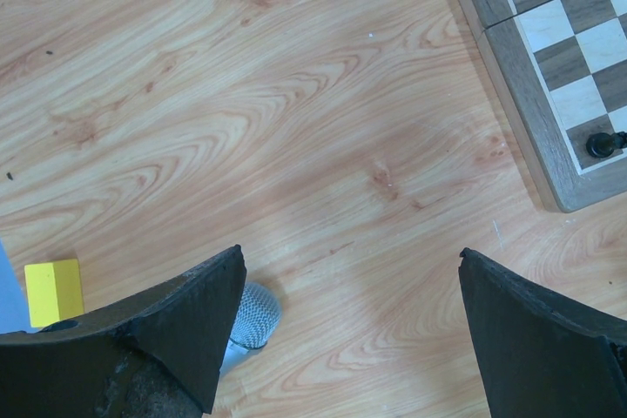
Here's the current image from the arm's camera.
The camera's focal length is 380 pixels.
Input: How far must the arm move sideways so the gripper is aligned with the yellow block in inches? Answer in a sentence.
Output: To line the gripper up with the yellow block, it needs to move 9.4 in to the left.
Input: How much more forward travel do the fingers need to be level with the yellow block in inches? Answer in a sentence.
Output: The forward distance from the fingertips along the approach axis to the yellow block is 2.5 in.
